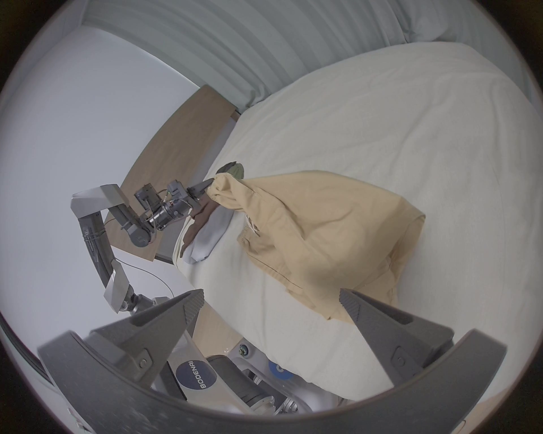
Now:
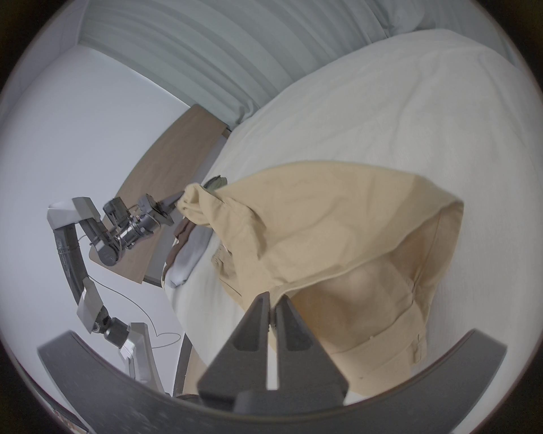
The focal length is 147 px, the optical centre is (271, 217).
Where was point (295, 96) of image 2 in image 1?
[311, 91]
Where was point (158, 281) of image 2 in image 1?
[169, 258]
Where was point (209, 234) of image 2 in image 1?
[229, 215]
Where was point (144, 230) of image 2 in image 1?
[176, 213]
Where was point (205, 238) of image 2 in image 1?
[226, 219]
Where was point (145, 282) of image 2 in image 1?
[156, 259]
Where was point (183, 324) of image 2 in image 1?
[206, 294]
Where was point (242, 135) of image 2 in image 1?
[254, 122]
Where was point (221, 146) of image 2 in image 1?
[230, 128]
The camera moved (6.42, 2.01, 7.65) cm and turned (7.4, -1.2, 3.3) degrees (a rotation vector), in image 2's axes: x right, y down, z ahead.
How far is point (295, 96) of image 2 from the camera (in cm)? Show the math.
Same point in image 1: (311, 91)
Lens distortion: too large to triangulate
Depth ~ 59.2 cm
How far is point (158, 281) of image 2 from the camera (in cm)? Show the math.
Same point in image 1: (169, 258)
Lens distortion: too large to triangulate
Depth ~ 76.4 cm
